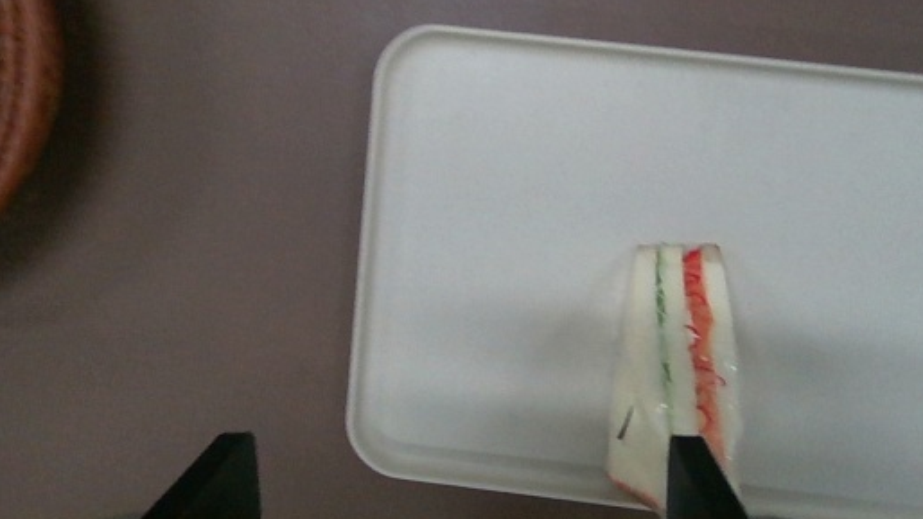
**What's the left-right and up-down distance between where the gripper is pointing and the tray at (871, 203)?**
Right by 0.211 m, up by 0.024 m

**Calculate the gripper-frame translation, excluding approach, that aligns the gripper with the basket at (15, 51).**
Left by 0.245 m, up by 0.106 m

**How far is it, along the gripper's heading, from the fingertips to the tray?**
0.232 m

**gripper pushed 0.1 m where it points... still short of the basket?**
Yes

